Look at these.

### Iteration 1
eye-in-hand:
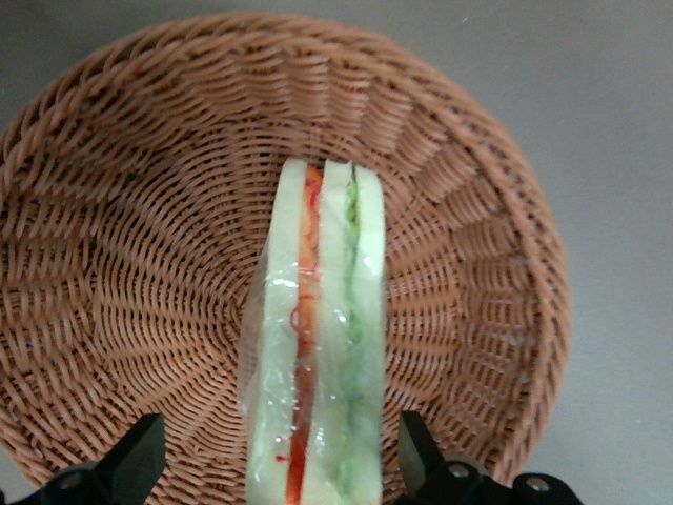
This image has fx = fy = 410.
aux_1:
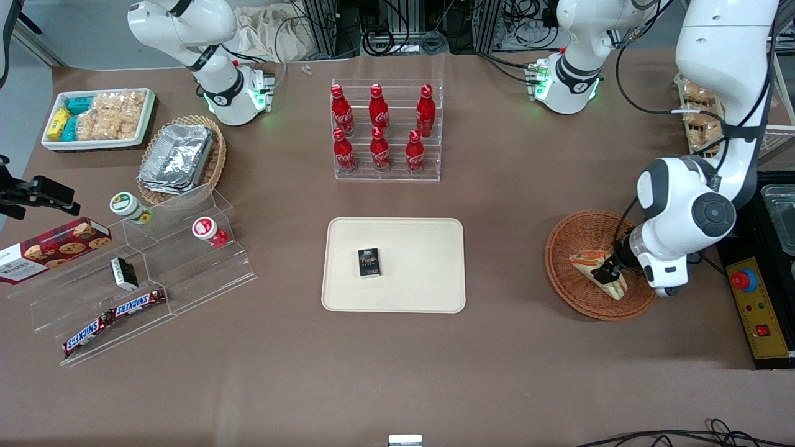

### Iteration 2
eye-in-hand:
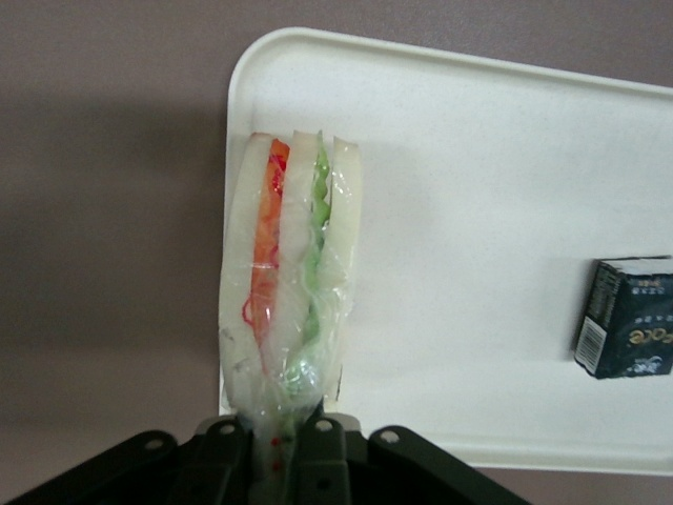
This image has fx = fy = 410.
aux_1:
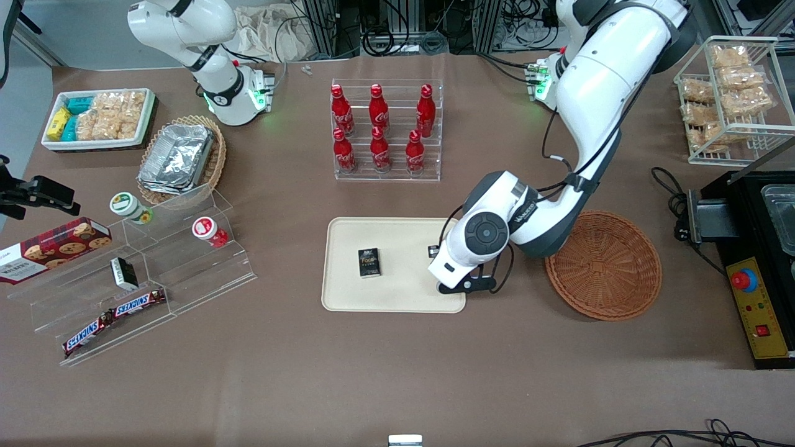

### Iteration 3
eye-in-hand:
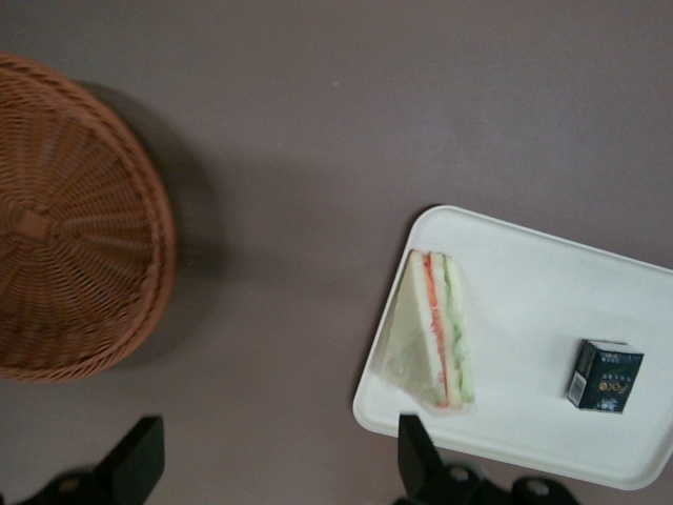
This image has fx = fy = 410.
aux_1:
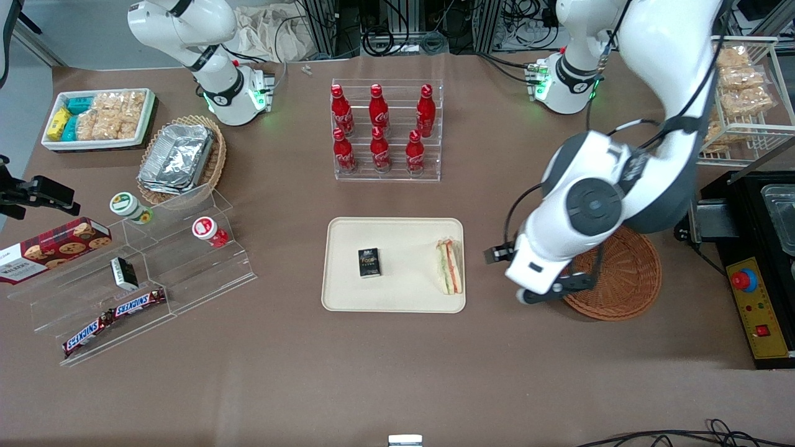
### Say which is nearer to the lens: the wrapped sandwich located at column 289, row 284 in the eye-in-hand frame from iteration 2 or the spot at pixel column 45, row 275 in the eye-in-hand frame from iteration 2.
wrapped sandwich located at column 289, row 284 in the eye-in-hand frame from iteration 2

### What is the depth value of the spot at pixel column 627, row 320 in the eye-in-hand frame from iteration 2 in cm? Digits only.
23.5

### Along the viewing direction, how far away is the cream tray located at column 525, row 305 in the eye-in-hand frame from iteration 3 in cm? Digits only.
42.9

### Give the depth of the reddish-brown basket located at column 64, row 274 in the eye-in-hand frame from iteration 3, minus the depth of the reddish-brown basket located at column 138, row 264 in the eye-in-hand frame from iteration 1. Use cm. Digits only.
18.1

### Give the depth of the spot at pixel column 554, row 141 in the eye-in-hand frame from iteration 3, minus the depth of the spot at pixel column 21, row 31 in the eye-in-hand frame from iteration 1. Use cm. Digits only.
16.9

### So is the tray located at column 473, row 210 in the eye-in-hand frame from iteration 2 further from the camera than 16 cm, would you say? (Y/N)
Y

